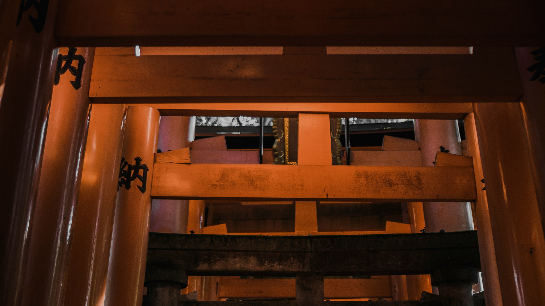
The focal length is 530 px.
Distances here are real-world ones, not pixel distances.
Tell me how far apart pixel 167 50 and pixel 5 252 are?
361 centimetres

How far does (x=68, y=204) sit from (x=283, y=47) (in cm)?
216

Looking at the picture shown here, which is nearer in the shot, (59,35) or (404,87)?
(59,35)

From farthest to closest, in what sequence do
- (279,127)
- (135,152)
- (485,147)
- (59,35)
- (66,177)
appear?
(279,127), (135,152), (485,147), (66,177), (59,35)

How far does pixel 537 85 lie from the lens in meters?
3.30

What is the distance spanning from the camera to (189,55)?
3931mm

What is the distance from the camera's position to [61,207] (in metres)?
3.45

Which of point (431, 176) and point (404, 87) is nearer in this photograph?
point (404, 87)

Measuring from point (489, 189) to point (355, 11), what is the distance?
7.23 feet

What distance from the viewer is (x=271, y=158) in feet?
41.2

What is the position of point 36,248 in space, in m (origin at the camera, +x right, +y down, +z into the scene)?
(-1.46, 0.59, 3.25)

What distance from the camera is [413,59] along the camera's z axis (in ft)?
12.4

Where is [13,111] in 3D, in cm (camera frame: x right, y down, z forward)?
(-125, -20, 253)

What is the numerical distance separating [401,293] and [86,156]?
21.9ft

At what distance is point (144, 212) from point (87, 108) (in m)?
1.68

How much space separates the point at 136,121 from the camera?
5.52m

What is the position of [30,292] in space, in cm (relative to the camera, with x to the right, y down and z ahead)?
(-145, 83, 316)

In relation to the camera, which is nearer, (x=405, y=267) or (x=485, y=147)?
(x=485, y=147)

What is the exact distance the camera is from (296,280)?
579 centimetres

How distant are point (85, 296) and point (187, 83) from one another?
1788mm

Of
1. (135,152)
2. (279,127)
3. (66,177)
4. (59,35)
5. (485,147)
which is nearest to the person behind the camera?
(59,35)

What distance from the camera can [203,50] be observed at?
568 centimetres

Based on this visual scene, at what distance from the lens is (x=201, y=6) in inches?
112
